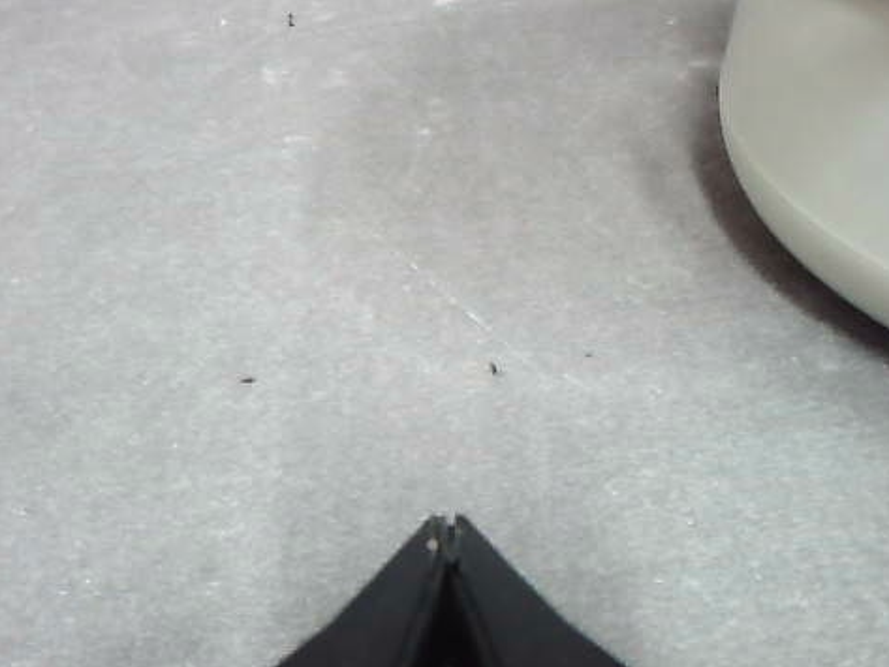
Report the pot at column 886, row 164's offset above or below the gripper's aim line in the gripper frame. (Unit: millimeters) 47 millimeters up
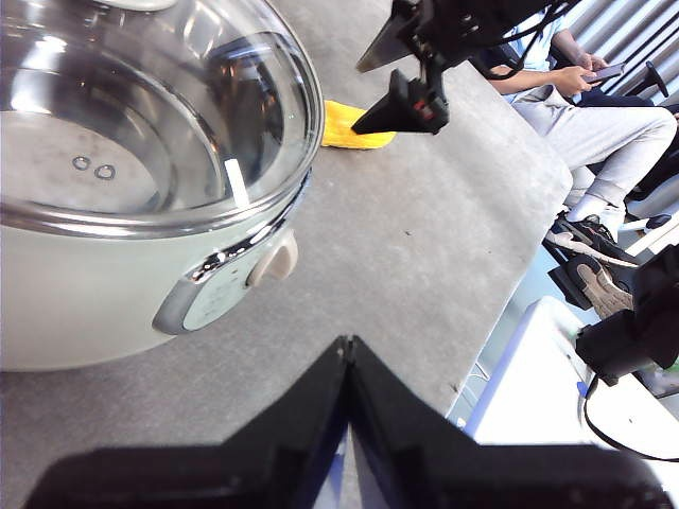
Report the corn at column 343, row 125's offset above or below the gripper's aim line in the gripper frame. (Unit: millimeters) 24 millimeters up
